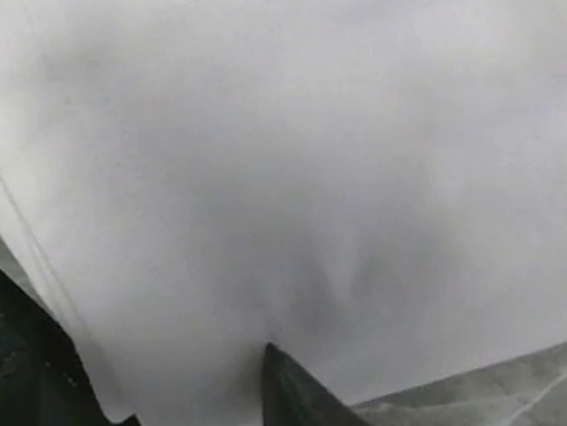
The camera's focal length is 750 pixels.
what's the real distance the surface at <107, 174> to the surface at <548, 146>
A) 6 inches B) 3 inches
B) 3 inches

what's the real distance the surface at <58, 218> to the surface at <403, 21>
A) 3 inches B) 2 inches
A) 3 inches

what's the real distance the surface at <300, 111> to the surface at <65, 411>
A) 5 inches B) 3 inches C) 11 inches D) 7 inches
B) 3 inches

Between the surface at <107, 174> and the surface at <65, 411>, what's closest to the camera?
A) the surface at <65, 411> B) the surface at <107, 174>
B) the surface at <107, 174>

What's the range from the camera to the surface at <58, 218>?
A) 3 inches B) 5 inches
B) 5 inches

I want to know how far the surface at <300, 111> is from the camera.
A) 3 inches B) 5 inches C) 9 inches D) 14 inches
B) 5 inches

